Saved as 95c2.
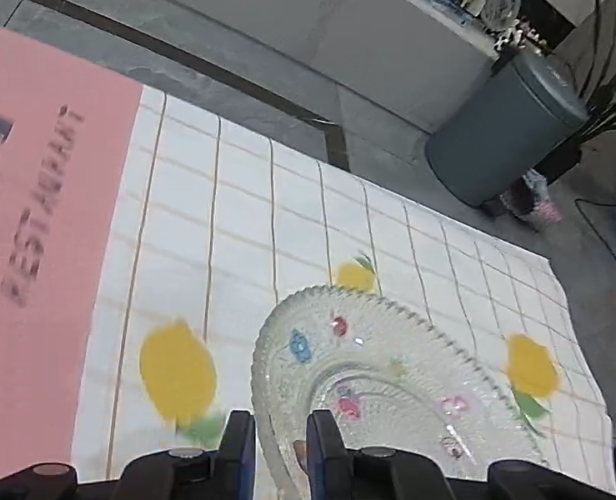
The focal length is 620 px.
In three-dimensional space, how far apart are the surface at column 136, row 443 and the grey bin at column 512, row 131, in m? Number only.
1.382
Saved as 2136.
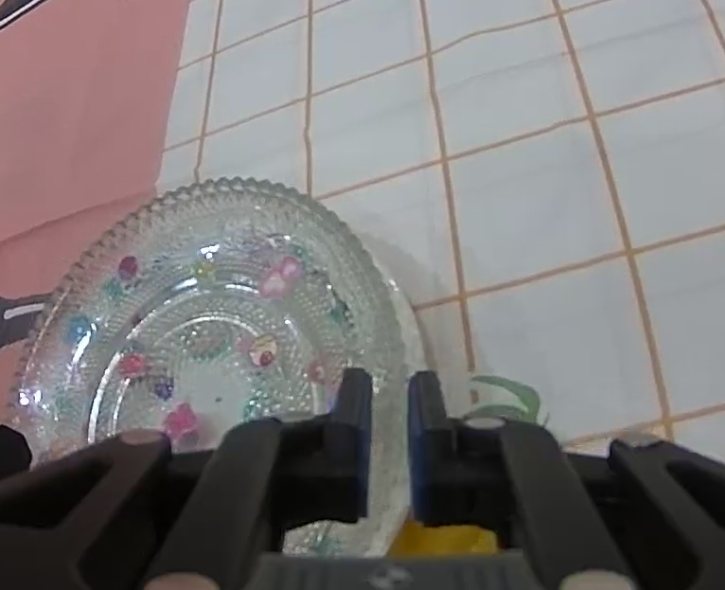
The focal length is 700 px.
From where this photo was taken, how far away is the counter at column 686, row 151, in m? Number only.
0.191
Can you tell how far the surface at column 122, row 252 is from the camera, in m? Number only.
0.217
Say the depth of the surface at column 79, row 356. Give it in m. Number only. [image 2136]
0.215
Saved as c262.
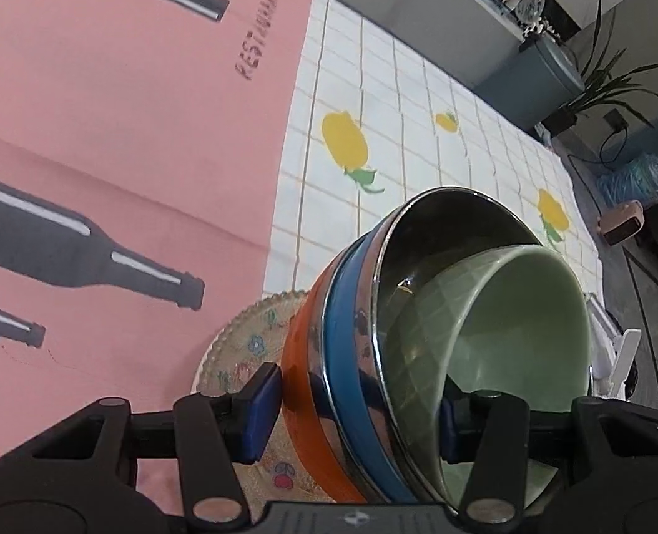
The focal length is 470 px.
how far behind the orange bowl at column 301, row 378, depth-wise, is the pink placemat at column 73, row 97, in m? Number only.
0.110
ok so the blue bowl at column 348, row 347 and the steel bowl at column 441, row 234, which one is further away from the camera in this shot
steel bowl
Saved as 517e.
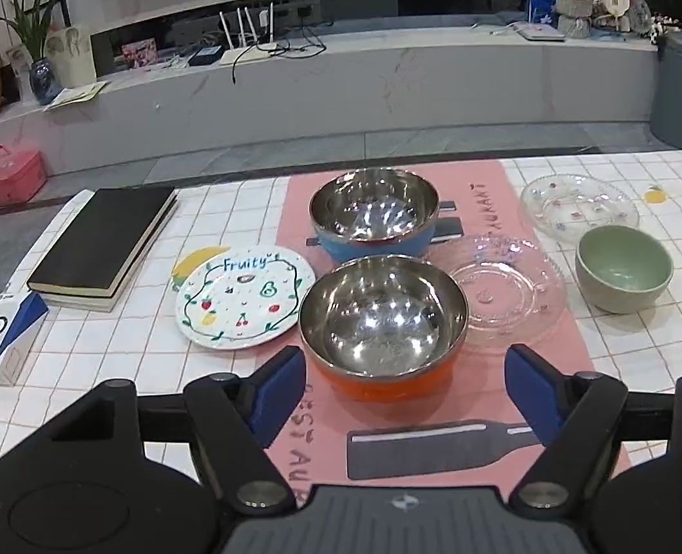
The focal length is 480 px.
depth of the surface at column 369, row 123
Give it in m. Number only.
1.617
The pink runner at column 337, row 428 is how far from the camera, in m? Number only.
0.370
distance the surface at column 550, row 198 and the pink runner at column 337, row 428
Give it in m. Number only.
0.389
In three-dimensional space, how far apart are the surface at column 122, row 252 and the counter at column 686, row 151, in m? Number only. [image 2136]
0.176
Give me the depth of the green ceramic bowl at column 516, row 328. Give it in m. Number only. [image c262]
0.183
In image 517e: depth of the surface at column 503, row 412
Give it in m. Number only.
0.357
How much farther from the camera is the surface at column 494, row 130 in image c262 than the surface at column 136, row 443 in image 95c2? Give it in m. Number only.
0.292
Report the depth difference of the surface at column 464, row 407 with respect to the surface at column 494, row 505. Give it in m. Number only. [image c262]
0.053
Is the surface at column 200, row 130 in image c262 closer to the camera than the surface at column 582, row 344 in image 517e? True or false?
true
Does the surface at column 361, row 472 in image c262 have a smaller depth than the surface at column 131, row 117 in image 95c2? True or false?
true
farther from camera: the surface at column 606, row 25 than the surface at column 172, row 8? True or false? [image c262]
true
